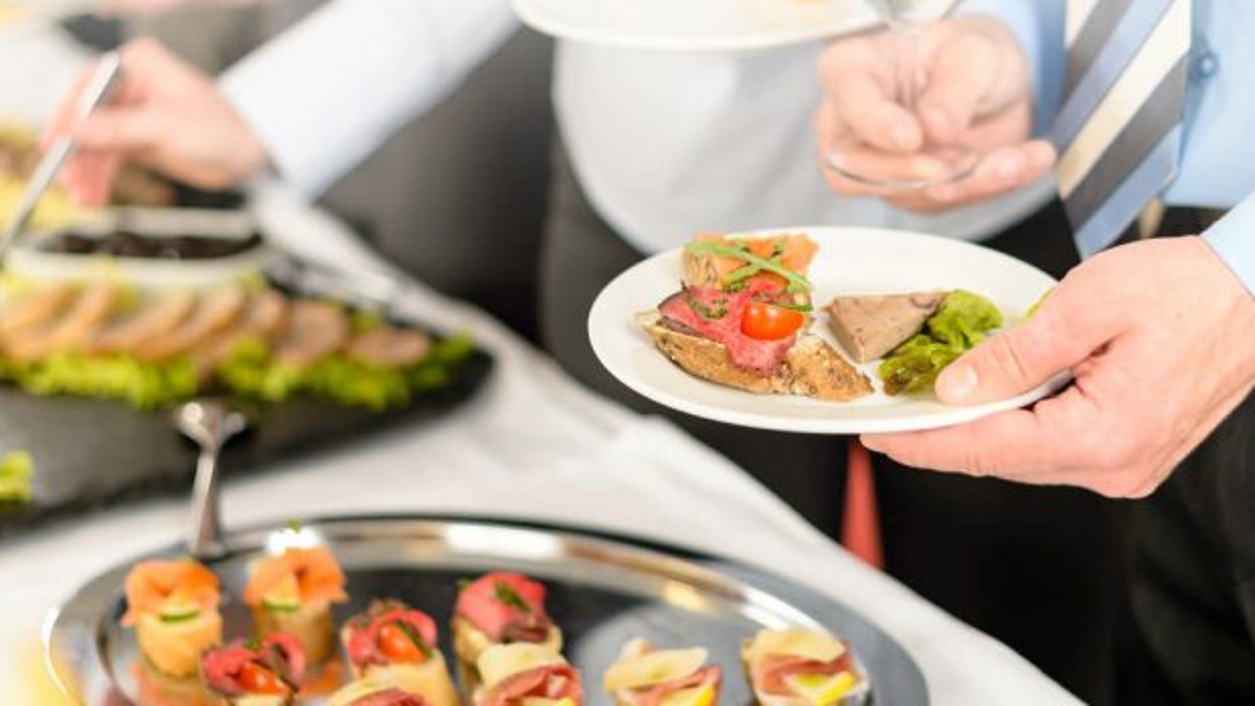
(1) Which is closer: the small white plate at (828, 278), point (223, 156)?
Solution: the small white plate at (828, 278)
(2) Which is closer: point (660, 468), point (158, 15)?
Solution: point (660, 468)
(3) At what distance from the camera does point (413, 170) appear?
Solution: around 1.96 m
